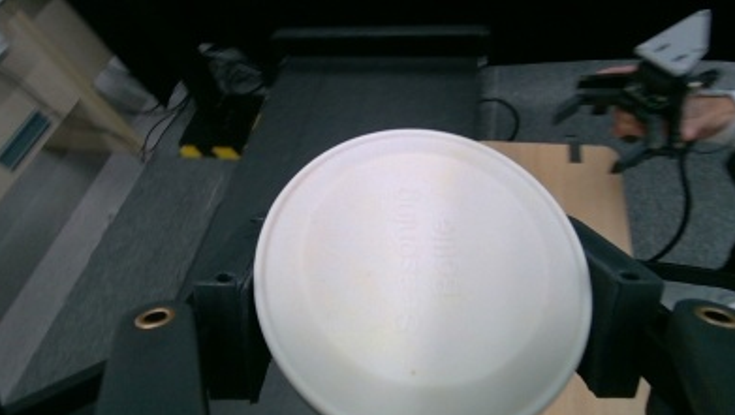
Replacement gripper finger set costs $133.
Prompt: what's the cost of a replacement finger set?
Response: $133

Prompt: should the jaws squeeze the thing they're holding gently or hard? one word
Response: Gently

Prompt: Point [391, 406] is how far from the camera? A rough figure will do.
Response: About 3in.

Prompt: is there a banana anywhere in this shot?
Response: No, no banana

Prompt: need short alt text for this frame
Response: Gripper holding a round white object

